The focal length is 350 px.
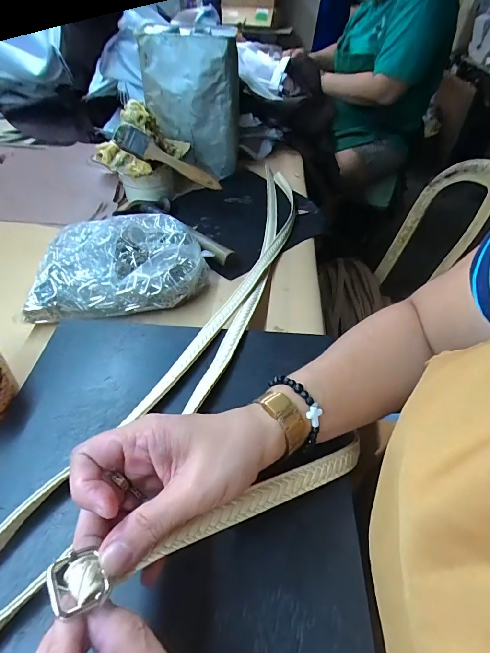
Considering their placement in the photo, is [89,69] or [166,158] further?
[89,69]

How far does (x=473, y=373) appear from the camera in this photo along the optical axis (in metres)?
0.19

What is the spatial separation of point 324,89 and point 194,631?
1.30m

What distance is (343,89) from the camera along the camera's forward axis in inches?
42.18

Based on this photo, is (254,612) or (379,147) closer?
(254,612)

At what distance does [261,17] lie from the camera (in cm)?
166.5

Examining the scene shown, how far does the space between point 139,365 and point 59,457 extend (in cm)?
10.3

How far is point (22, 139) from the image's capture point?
0.79m

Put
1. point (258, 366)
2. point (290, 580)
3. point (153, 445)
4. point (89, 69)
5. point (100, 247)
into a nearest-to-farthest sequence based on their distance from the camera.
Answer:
1. point (153, 445)
2. point (290, 580)
3. point (258, 366)
4. point (100, 247)
5. point (89, 69)

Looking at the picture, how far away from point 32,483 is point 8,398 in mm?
88

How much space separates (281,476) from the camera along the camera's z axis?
0.25m

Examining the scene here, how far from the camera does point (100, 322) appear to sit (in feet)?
1.31

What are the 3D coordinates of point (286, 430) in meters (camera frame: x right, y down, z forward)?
(0.028, 0.070, 0.239)

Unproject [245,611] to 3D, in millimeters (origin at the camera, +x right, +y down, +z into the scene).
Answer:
(0, 181, 225)

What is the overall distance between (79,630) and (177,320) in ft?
1.03

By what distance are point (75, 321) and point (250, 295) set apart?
0.20m

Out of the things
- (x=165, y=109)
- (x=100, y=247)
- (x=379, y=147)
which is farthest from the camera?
(x=379, y=147)

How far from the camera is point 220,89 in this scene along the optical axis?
585 millimetres

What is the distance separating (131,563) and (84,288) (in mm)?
295

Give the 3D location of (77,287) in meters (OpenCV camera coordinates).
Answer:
(-0.188, -0.043, 0.398)

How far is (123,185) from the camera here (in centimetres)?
61.1

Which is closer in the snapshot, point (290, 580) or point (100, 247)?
point (290, 580)

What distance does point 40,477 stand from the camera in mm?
280
